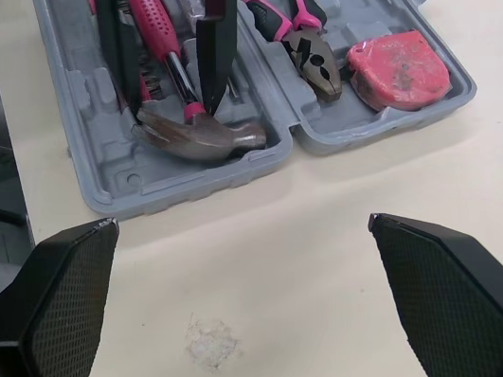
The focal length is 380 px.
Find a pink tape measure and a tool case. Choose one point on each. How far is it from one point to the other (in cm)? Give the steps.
Pink tape measure: pixel (399, 67), depth ≈ 23.5 cm
Tool case: pixel (74, 87), depth ≈ 22.7 cm
Offset in the image plane ≈ 20.3 cm
Depth offset = 23.5 − 22.7 = 0.8 cm
Total distance = √(offset in the image plane² + depth offset²) = √(20.3² + 0.8²) = 20.3 cm
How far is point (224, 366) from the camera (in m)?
0.18
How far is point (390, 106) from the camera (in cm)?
22.7
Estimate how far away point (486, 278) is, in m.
0.06
